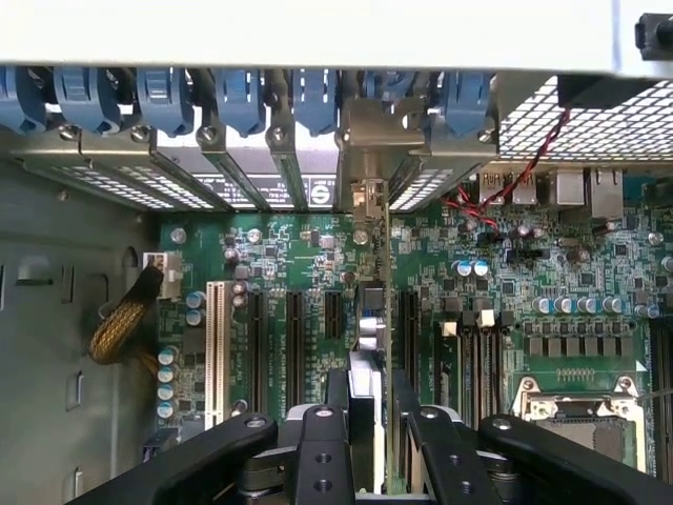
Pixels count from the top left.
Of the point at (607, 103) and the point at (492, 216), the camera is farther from the point at (492, 216).
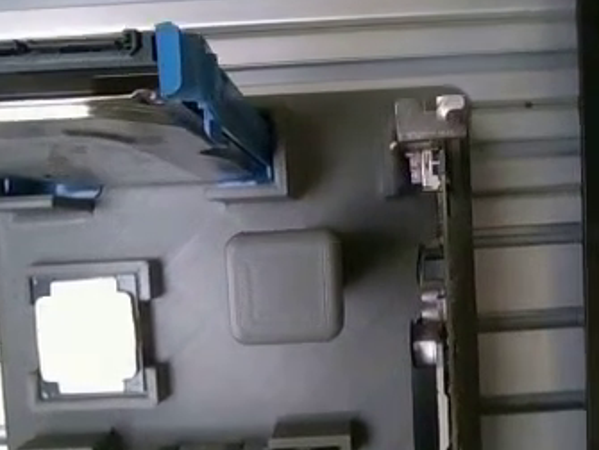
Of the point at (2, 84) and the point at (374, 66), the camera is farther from the point at (374, 66).
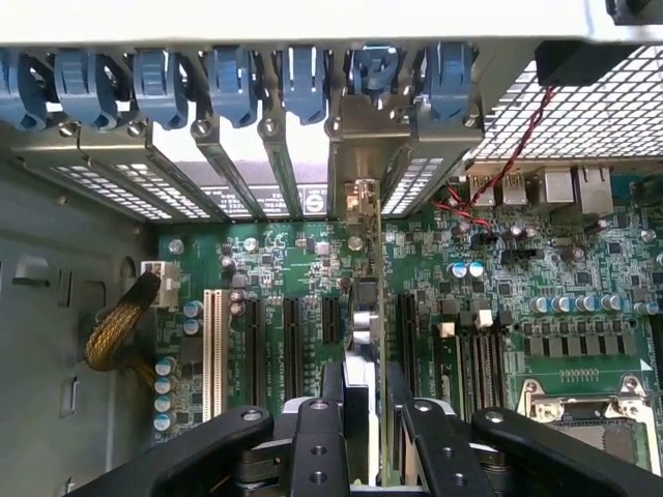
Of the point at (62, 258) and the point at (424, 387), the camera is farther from the point at (424, 387).
